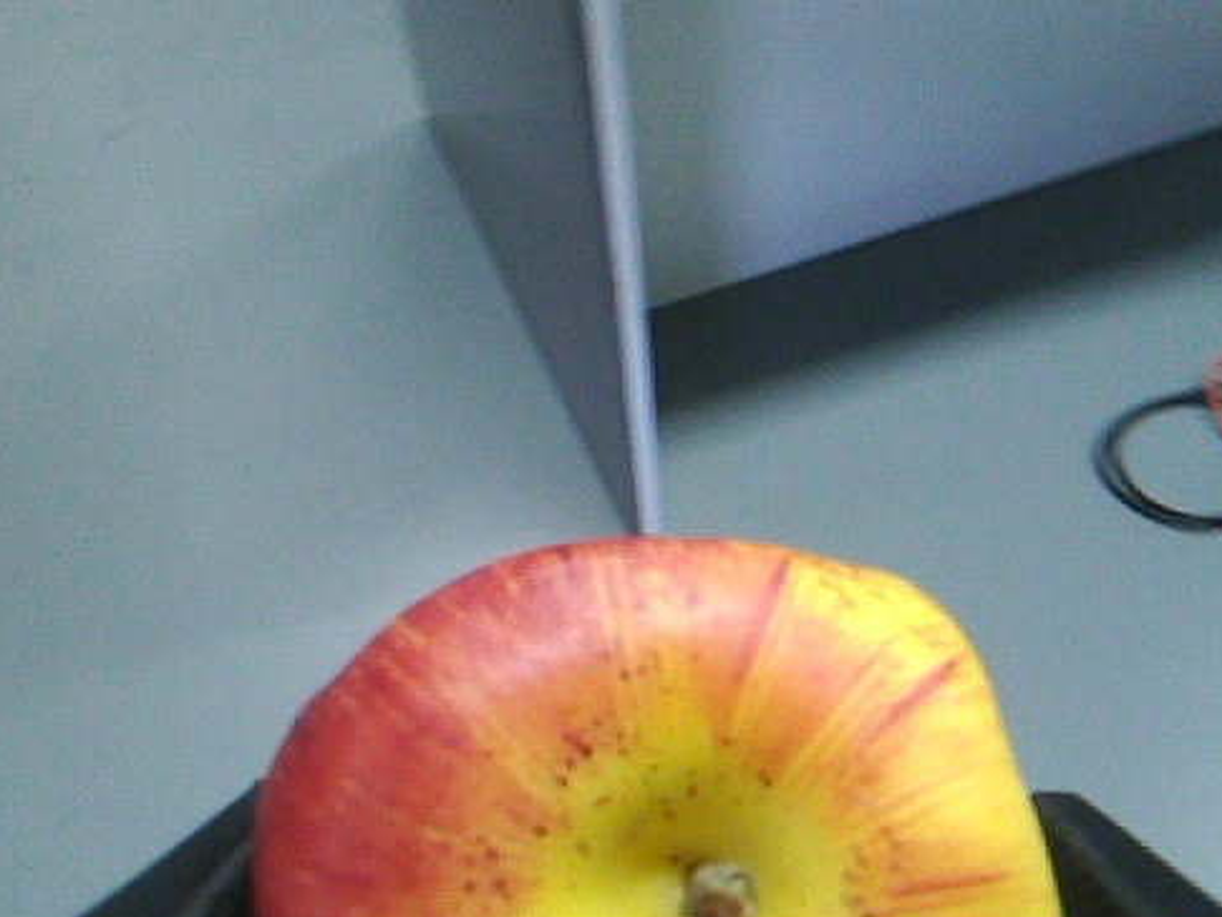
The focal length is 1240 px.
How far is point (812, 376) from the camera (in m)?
1.435
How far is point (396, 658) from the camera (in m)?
0.099
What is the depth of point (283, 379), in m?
1.452
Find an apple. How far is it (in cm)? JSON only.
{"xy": [658, 900], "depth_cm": 9.8}
